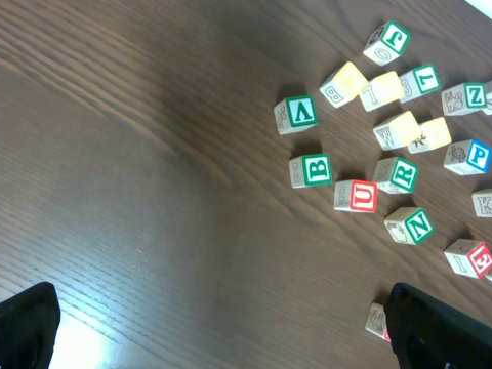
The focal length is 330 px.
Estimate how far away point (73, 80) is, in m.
0.312
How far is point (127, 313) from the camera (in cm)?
30.9
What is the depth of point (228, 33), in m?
0.347
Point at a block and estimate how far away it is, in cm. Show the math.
Location: (341, 88)
Opposite edges: (332, 74), (355, 96)
Size in the image = √((355 − 332)² + (96 − 74)²) = 32 px
Physical size ≈ 3.3 cm
Depth = focal length × physical size / size in the image = 330 × 3.3 / 32 = 34.0 cm
